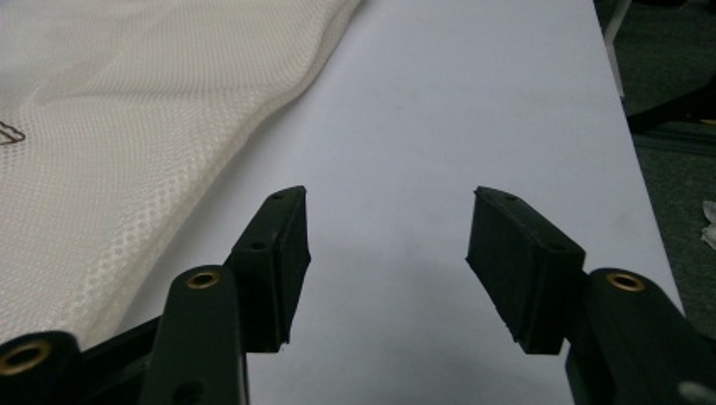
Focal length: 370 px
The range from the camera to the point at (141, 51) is 29 centimetres.
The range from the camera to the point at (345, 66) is 26 centimetres.
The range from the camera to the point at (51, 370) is 5 centimetres.
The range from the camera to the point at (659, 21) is 154 centimetres.
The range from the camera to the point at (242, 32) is 30 centimetres.
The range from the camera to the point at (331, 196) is 18 centimetres.
